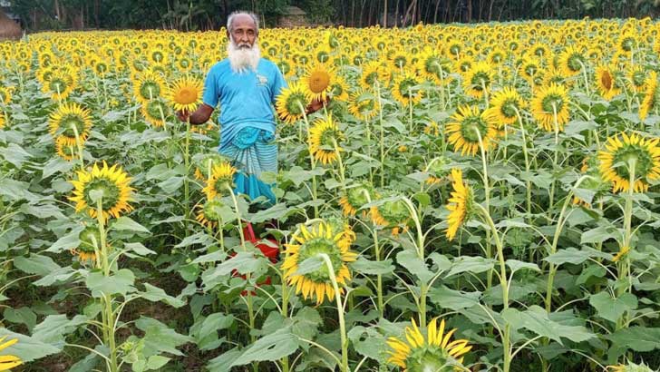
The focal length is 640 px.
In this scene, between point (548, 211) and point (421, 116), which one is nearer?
point (548, 211)

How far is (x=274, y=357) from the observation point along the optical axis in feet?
5.38

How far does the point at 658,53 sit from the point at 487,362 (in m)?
6.74

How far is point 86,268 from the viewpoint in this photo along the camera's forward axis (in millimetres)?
2920

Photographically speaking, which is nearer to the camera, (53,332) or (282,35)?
(53,332)

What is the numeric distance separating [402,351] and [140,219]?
9.59 ft

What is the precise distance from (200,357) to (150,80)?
226cm

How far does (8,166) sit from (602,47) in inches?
254

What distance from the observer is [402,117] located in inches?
199

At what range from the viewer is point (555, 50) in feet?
31.5

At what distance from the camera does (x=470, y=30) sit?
13383mm

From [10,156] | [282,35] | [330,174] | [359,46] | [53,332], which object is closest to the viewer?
[53,332]

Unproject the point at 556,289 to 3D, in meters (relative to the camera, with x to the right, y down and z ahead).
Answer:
(0.88, 0.40, 2.49)

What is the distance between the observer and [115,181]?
7.17 ft

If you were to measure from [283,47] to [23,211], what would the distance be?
22.0 ft

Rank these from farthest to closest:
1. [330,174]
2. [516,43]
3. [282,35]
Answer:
[282,35] → [516,43] → [330,174]

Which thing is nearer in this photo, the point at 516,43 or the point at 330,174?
the point at 330,174

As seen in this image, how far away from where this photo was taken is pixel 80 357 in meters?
2.93

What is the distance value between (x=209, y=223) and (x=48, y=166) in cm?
113

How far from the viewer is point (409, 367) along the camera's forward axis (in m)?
1.30

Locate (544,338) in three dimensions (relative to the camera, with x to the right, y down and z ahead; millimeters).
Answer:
(770, 548, 2301)

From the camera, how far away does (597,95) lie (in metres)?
4.62

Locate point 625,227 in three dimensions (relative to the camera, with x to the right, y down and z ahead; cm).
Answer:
(100, 14, 218)
